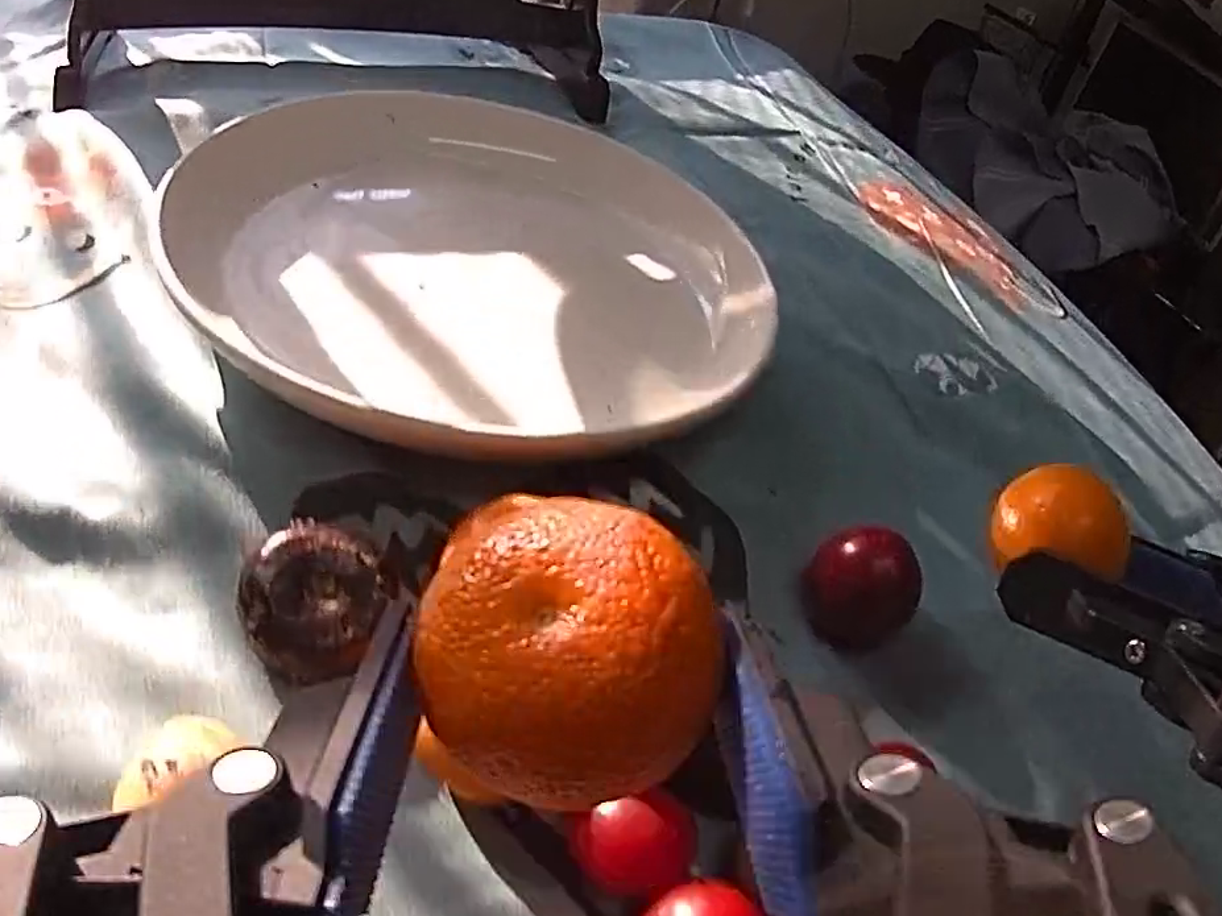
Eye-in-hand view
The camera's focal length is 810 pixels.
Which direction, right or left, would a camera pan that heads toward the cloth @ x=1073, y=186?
right
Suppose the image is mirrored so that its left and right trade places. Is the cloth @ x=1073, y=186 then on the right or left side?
left
